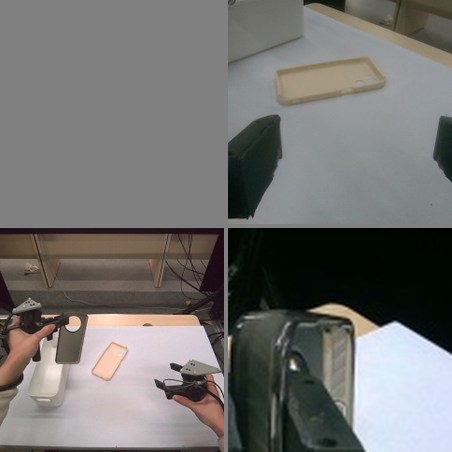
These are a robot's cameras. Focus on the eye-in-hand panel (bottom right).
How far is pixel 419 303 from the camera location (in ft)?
4.214

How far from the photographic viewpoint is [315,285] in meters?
1.494

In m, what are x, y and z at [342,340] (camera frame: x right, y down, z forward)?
(0.000, 0.000, 0.122)

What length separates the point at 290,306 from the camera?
1.586 metres

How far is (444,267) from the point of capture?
1227 mm

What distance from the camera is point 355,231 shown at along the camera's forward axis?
4.459 ft

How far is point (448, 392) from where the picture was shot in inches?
23.88

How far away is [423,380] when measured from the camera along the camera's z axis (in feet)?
2.009

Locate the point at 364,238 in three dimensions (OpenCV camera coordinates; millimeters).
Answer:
(55, -261, 1347)

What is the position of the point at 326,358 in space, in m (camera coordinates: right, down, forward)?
(-0.004, 0.004, 0.119)

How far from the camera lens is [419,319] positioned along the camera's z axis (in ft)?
4.242

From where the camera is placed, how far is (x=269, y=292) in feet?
5.276
